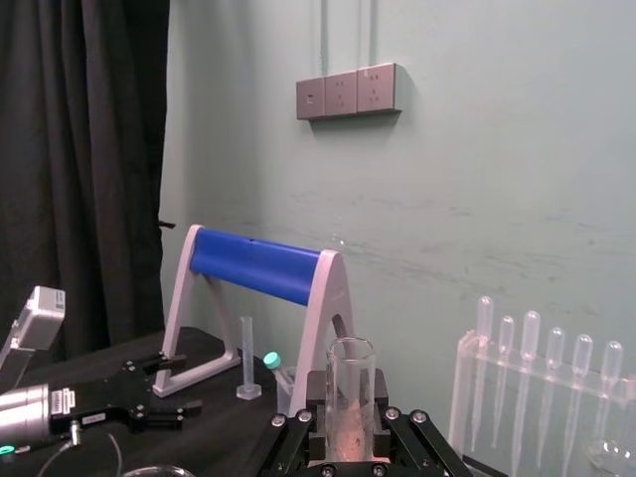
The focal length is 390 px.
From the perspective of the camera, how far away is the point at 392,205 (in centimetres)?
83.1

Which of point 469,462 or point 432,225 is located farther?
point 432,225

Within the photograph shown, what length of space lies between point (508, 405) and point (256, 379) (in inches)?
17.85

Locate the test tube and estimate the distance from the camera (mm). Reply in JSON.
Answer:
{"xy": [351, 383], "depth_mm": 141}

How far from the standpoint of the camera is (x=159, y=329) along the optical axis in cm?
100.8

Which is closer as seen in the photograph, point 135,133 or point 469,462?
point 469,462

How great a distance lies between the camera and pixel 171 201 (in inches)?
55.18

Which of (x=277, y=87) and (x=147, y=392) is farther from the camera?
(x=277, y=87)

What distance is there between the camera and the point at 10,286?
100.6cm

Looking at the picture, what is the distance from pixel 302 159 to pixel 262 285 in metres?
0.519

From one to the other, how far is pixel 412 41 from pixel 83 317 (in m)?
1.001

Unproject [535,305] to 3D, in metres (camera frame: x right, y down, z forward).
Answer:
(0.371, 0.106, 0.676)

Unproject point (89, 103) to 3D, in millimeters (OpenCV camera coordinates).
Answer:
(-516, -314, 862)

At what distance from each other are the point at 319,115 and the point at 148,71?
1.861 feet

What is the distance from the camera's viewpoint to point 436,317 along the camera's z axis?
0.799 metres

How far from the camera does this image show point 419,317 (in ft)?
2.705

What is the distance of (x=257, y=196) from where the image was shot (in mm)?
1102

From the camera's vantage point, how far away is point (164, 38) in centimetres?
113.4
